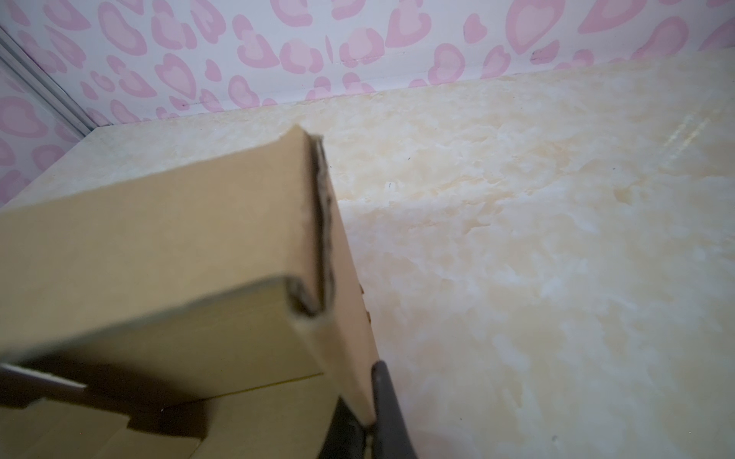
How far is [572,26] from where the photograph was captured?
369mm

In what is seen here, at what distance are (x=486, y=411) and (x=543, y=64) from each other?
0.47m

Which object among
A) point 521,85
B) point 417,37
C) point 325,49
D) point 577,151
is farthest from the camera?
point 325,49

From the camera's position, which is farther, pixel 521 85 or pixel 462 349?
pixel 521 85

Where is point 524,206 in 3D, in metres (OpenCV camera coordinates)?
(0.156, -0.022, 0.253)

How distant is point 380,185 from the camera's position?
0.995 ft

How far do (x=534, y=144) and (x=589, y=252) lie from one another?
0.14 meters

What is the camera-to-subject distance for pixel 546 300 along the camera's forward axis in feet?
0.65

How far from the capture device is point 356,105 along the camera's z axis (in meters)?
0.42

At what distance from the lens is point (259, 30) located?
41.7 cm

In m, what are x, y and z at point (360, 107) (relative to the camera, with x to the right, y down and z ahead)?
(-0.007, -0.185, 0.414)

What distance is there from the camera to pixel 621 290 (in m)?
0.20

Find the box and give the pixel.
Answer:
(159, 238)

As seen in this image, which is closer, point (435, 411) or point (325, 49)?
point (435, 411)

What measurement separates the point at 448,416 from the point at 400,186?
0.680ft

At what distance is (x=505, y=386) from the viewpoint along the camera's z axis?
172 millimetres

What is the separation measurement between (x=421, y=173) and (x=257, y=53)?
0.36 m

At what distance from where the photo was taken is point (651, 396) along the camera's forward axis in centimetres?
15.7
